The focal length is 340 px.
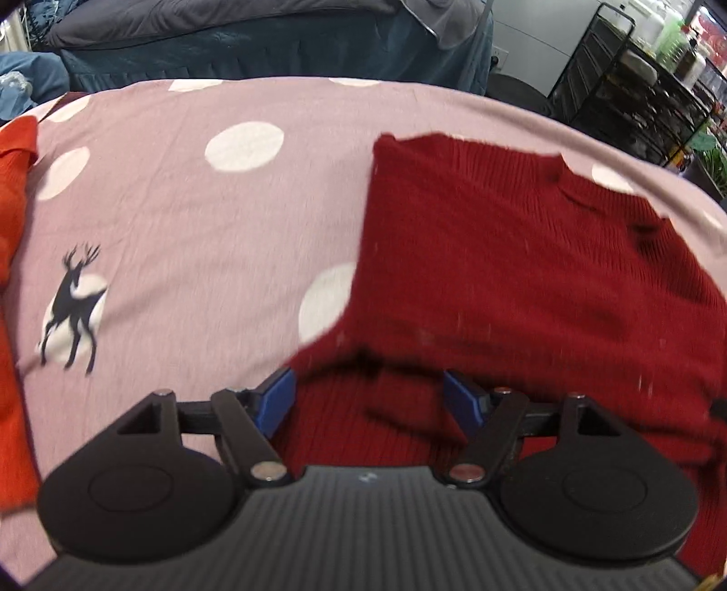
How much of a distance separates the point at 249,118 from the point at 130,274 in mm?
175

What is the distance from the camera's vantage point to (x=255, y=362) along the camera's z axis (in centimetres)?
17.3

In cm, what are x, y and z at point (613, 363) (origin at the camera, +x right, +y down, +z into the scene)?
(13.9, 3.8, 14.8)

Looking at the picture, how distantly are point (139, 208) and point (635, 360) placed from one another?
0.34 m

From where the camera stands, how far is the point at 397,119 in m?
0.29

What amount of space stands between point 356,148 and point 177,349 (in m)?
0.20

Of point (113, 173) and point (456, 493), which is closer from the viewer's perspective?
point (456, 493)

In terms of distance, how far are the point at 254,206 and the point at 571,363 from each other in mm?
217

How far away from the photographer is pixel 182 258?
192mm

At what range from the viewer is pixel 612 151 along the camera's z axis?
30.2 centimetres

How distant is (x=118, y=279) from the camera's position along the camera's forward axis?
0.18 meters

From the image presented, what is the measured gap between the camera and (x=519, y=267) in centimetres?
18.6

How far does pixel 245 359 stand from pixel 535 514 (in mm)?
158

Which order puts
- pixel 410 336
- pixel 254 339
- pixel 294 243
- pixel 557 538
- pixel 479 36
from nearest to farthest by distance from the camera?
pixel 557 538 → pixel 410 336 → pixel 254 339 → pixel 294 243 → pixel 479 36

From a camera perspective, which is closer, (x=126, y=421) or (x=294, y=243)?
(x=126, y=421)

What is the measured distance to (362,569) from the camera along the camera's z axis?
3.9cm

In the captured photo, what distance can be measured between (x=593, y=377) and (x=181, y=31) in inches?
37.47

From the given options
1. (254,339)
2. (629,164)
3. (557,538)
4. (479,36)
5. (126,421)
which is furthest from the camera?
(479,36)

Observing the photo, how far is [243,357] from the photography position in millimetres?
173

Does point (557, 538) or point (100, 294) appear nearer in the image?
point (557, 538)

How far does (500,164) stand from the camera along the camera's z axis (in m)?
0.24

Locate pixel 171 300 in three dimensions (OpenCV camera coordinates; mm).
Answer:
(-114, 4, 179)

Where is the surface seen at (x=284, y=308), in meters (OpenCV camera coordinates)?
(-0.045, 0.008, 0.190)
